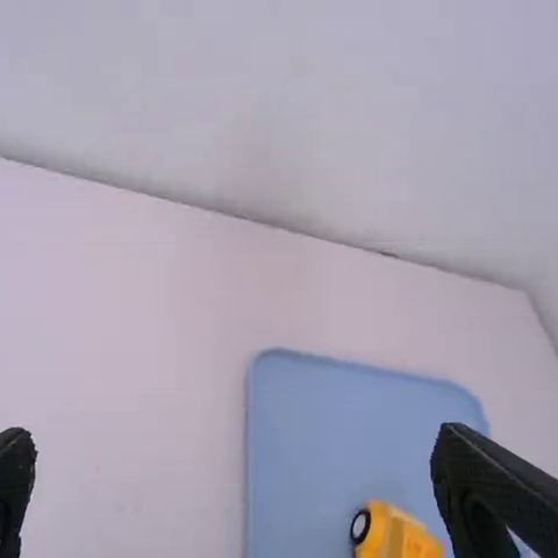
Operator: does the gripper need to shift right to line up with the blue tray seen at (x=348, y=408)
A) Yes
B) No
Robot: A
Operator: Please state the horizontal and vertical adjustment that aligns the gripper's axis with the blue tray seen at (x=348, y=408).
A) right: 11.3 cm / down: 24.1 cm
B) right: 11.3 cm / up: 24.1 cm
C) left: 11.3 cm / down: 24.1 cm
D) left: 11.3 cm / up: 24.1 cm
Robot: A
